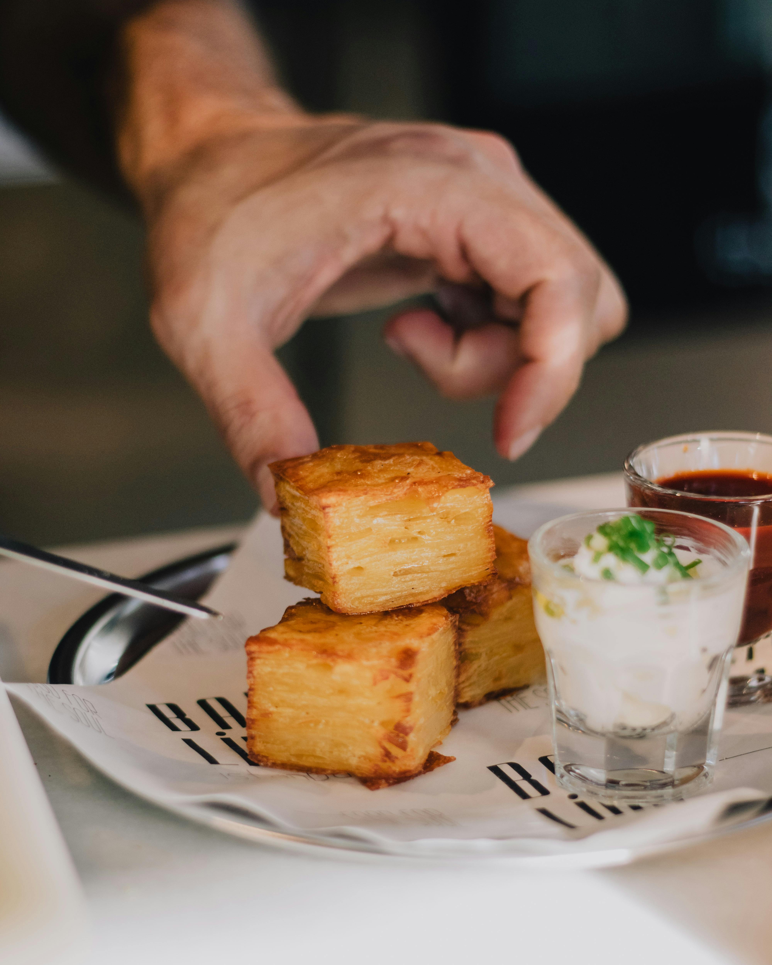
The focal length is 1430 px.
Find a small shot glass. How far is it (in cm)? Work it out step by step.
Location: (638, 659)
Edges: (632, 801), (644, 509)
Size in pixels = √((644 - 632)² + (801 - 509)²) = 292 px
True size ≈ 6.5 cm
Distance = focal length · true size / size in pixels = 1430 · 6.5 / 292 = 31.8 cm
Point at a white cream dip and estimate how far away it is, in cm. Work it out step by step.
Location: (636, 639)
Edges: (543, 645), (736, 631)
Size in pixels = √((736 - 543)² + (645 - 631)²) = 194 px
True size ≈ 4.2 cm
Distance = focal length · true size / size in pixels = 1430 · 4.2 / 194 = 31.0 cm
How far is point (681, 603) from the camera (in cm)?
30.4
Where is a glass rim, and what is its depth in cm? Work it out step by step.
Location: (634, 511)
Edges: (528, 540), (750, 552)
Size in pixels = √((750 - 528)² + (552 - 540)²) = 222 px
True size ≈ 4.9 cm
Distance = focal length · true size / size in pixels = 1430 · 4.9 / 222 = 31.6 cm
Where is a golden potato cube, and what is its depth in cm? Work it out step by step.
Location: (384, 525)
Edges: (282, 517), (492, 533)
Size in pixels = √((492 - 282)² + (533 - 517)²) = 211 px
True size ≈ 5.0 cm
Distance = focal length · true size / size in pixels = 1430 · 5.0 / 211 = 33.9 cm
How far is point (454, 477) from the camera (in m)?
0.343
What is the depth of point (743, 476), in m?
0.396
